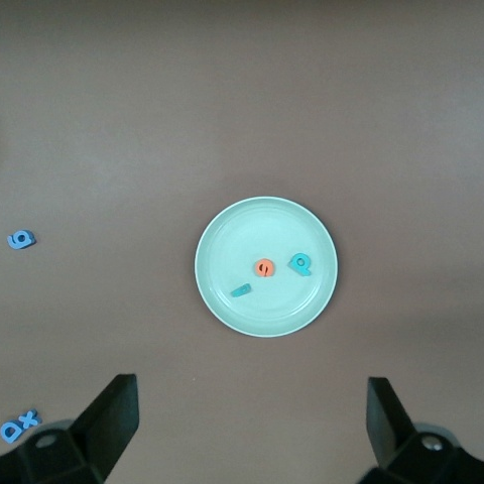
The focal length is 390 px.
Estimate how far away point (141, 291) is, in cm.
57.8
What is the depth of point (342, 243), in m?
0.56
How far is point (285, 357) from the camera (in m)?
0.58
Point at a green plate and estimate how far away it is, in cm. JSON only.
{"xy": [273, 229], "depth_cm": 55.7}
